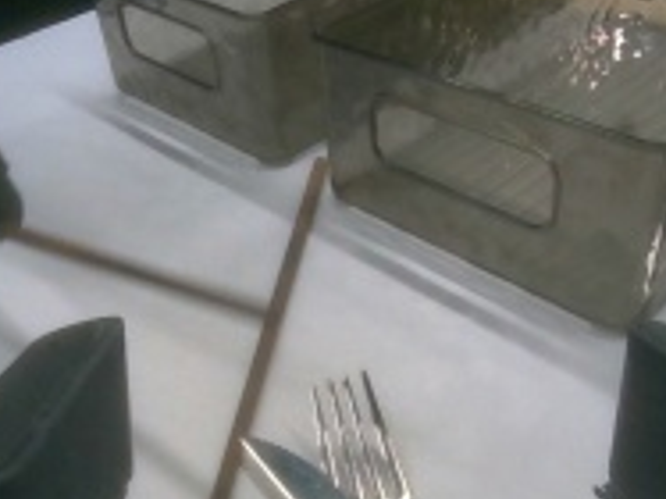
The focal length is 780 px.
Query: What's the depth of point column 354, row 190 in this frame? In cm, please.
Result: approx. 34.3 cm
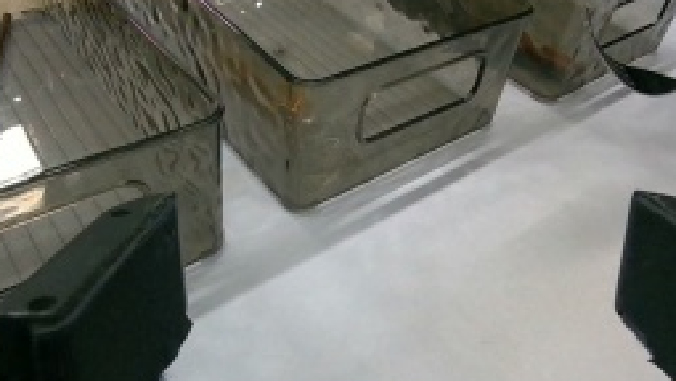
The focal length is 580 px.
Query: What's the depth of point column 210, row 268 in this frame? In cm, please.
Result: approx. 25.5 cm
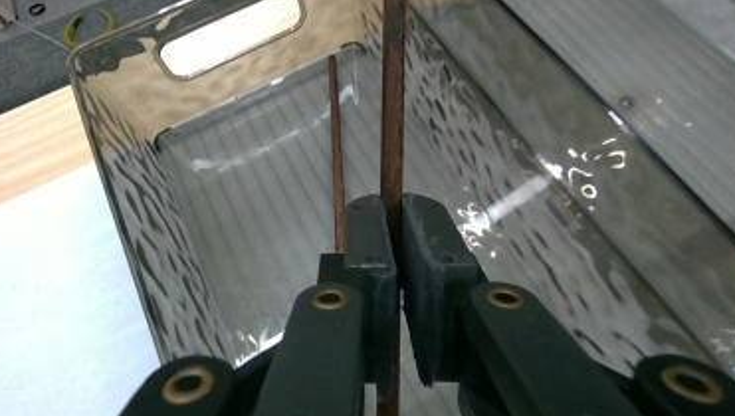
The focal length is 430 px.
Query: What's the depth of point column 24, row 16 in this frame? In cm, please.
Result: approx. 127.9 cm
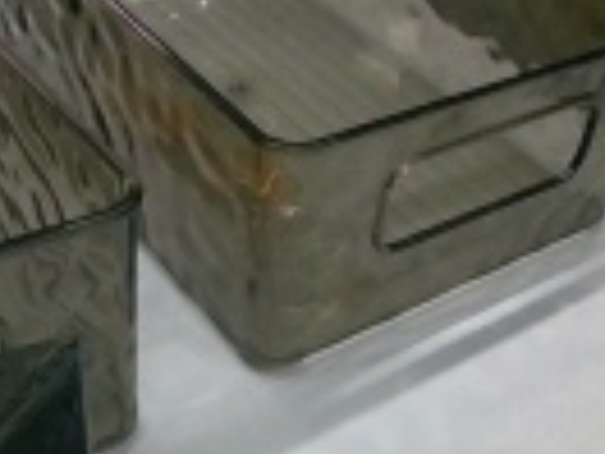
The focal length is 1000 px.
Query: What's the depth of point column 492, row 263 in this frame? In cm, please.
Result: approx. 31.7 cm
